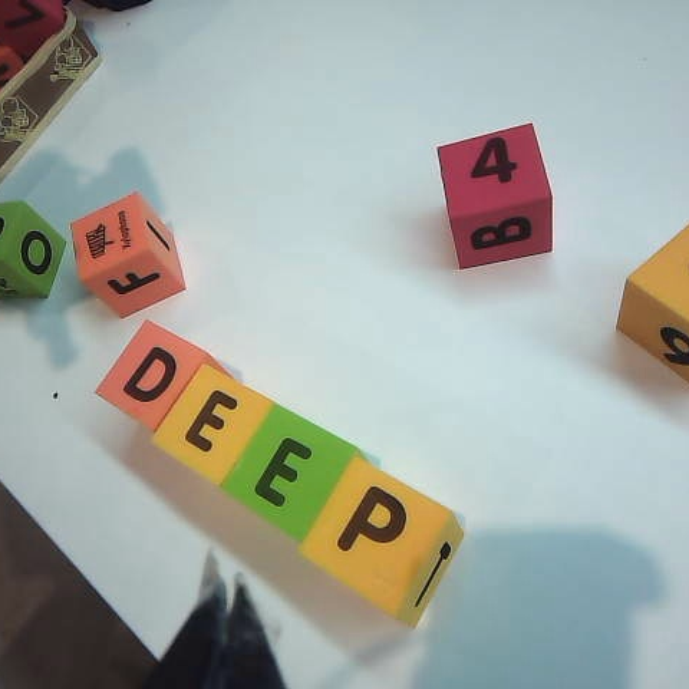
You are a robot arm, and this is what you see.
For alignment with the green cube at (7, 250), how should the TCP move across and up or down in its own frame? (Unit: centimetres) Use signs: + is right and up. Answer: (-19.0, -9.9)
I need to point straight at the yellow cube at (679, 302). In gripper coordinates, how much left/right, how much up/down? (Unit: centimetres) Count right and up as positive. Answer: (+17.4, -5.1)
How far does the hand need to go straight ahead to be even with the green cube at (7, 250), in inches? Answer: 13.7
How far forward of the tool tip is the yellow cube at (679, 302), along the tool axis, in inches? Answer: 7.5
